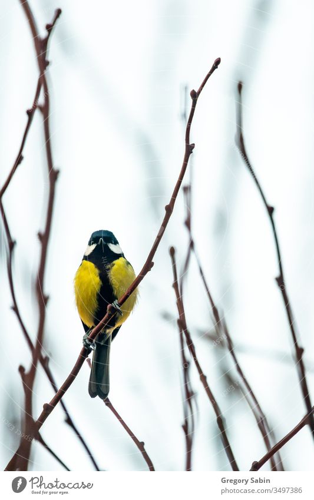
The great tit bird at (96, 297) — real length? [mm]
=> 140 mm
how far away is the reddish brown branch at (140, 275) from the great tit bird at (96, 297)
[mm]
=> 149 mm
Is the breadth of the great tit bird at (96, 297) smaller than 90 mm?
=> yes
